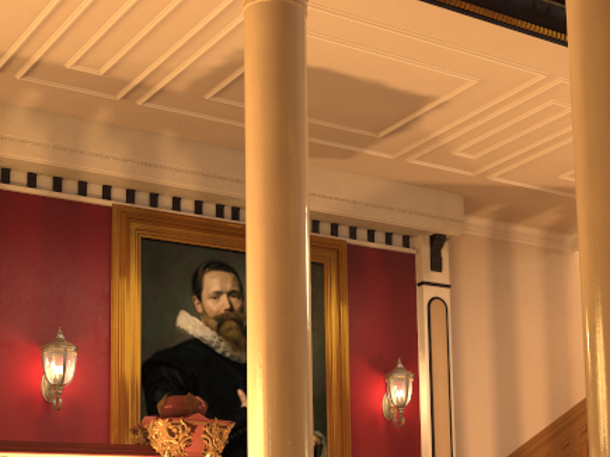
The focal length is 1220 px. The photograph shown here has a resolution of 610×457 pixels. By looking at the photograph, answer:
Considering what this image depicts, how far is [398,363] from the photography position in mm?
12666

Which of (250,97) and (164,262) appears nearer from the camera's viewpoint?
(250,97)

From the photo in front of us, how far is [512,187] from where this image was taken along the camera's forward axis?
523 inches

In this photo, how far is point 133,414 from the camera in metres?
11.3

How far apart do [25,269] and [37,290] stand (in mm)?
204

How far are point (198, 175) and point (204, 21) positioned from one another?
2.55 meters

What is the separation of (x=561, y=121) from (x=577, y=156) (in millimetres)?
7802

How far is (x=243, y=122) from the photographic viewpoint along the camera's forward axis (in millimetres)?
11527

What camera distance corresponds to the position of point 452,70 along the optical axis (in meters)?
10.4

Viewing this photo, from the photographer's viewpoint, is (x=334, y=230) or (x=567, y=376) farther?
(x=567, y=376)

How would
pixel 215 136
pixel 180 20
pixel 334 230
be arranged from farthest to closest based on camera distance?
pixel 334 230 → pixel 215 136 → pixel 180 20

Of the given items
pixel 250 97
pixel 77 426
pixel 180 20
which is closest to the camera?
pixel 250 97

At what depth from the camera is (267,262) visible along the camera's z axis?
22.1 ft

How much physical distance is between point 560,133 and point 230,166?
125 inches

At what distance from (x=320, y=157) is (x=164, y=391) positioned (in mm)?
2771

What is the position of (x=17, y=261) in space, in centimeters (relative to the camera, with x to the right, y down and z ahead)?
(-248, 32, 1121)

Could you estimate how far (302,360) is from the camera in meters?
6.61

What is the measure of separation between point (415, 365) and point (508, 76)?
3.80 metres

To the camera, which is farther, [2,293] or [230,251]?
[230,251]

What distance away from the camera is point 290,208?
6.83 metres

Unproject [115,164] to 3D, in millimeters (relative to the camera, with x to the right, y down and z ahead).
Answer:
(-1680, -539, 11522)

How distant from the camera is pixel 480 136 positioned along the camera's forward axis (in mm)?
11835

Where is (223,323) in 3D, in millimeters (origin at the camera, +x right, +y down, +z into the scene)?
(-770, 927, 12034)
